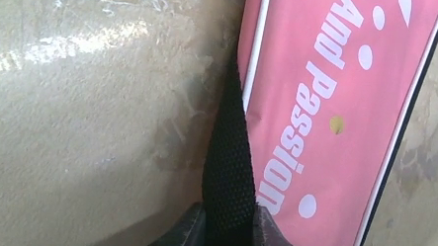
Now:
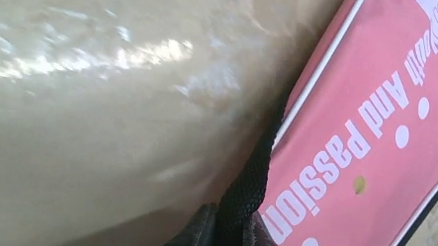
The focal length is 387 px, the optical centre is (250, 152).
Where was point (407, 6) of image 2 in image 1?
out of view
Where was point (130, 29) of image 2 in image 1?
out of view
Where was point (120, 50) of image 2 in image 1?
out of view
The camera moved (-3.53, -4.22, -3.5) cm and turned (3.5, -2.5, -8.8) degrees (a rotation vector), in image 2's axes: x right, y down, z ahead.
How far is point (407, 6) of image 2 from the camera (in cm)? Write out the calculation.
In image 1: out of view, so can't triangulate
Depth ≈ 23.0 cm
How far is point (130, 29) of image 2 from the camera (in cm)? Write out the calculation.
In image 1: out of view, so can't triangulate
Depth ≈ 14.8 cm
